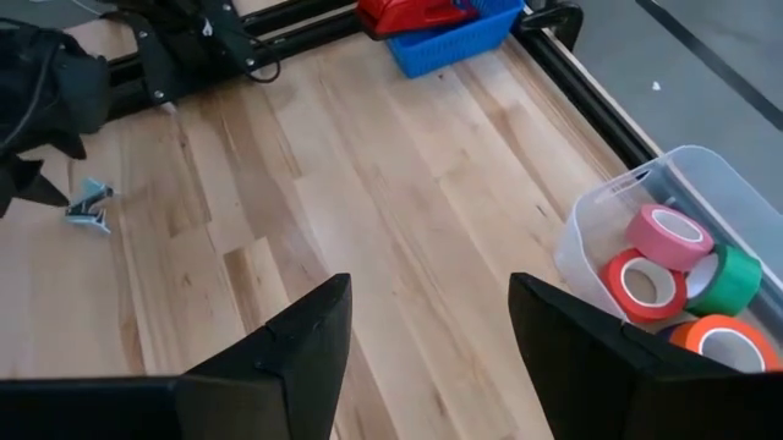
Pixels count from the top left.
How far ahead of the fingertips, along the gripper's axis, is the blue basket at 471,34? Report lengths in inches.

15 in

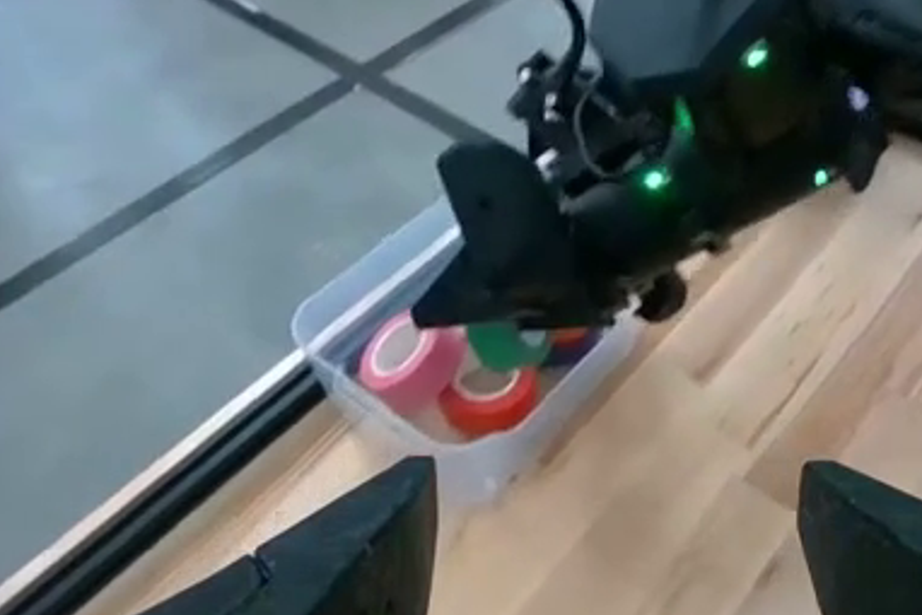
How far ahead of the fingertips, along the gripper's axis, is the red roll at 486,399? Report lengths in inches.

13 in

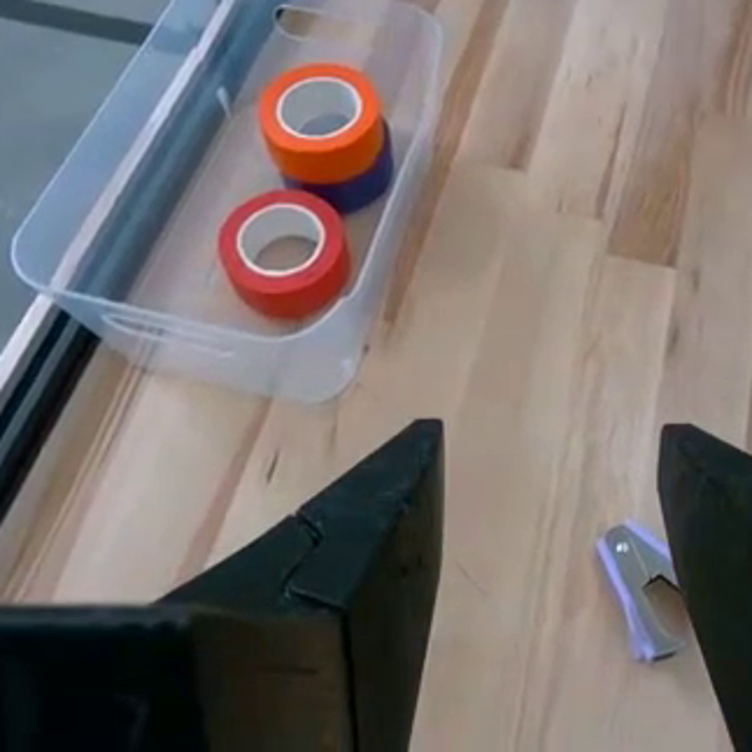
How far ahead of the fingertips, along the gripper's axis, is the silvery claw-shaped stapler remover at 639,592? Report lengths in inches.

6 in

